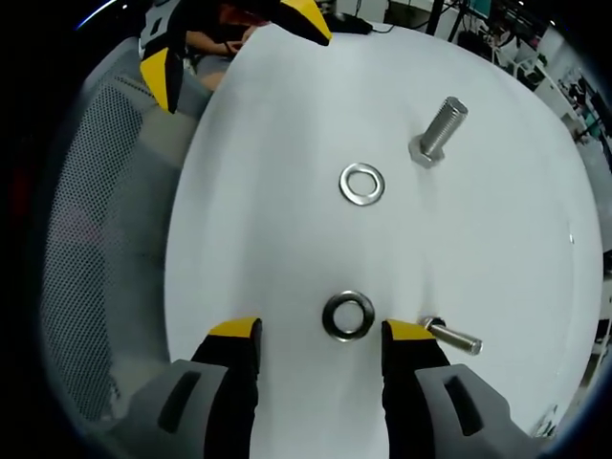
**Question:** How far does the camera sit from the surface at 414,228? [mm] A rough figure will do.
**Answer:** Approx. 141 millimetres

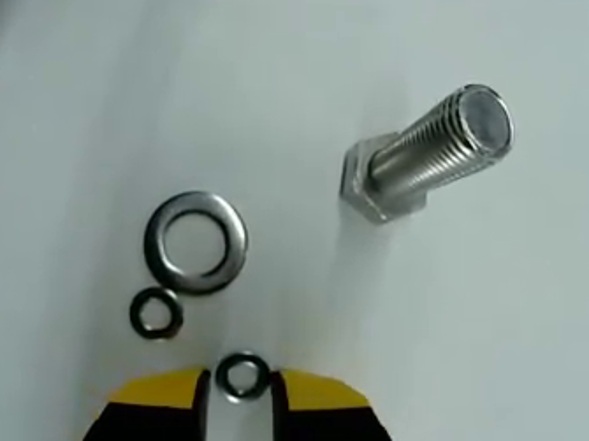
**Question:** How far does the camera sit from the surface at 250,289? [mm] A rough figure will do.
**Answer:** Approx. 127 millimetres

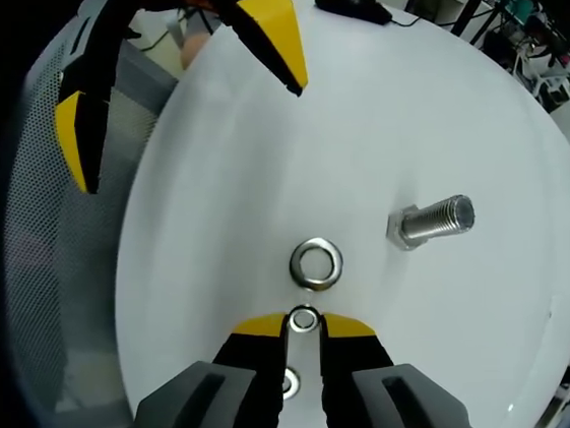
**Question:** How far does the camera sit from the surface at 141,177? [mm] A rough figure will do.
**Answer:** Approx. 162 millimetres

